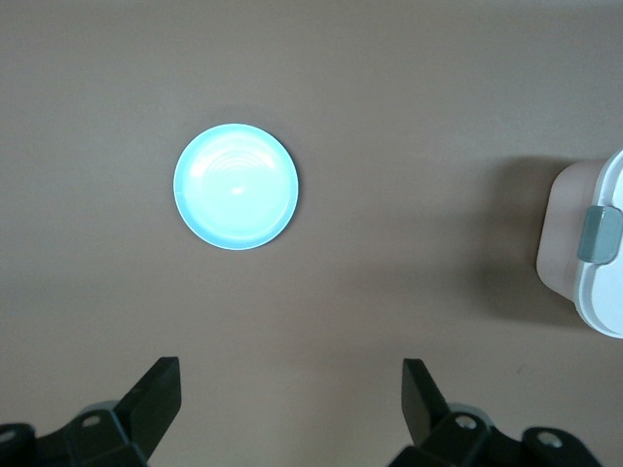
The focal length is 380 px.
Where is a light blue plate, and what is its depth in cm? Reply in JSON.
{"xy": [235, 180], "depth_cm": 57.1}
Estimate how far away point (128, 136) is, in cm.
57.0
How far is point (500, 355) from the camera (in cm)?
60.6
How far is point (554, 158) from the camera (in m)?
0.560
